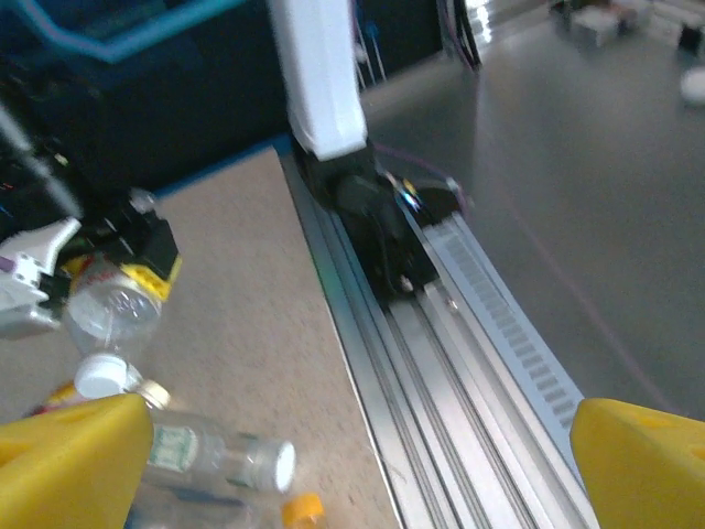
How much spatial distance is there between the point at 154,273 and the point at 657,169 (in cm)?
50.2

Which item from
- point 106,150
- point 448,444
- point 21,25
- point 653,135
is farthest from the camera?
point 106,150

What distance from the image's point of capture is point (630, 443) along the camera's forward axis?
0.07 meters

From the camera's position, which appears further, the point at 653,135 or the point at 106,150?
the point at 106,150

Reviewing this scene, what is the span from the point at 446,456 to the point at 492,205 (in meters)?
0.28

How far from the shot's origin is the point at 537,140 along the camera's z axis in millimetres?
527

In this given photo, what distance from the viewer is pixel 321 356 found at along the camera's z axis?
429 mm

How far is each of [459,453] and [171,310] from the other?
37.8cm

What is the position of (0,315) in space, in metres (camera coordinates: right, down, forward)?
(-0.221, 0.032, 0.266)

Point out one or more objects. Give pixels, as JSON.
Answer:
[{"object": "white-capped clear bottle", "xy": [210, 456]}]

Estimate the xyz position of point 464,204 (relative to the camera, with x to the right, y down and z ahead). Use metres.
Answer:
(0.129, -0.069, 0.496)

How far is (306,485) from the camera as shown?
1.172 ft

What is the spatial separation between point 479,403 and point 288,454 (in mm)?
165

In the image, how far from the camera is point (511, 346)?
0.38 meters

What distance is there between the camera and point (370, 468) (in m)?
0.35

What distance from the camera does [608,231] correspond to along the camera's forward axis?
42.2cm

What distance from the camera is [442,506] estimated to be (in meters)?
0.32

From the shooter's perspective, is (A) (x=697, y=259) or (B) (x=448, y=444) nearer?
(B) (x=448, y=444)
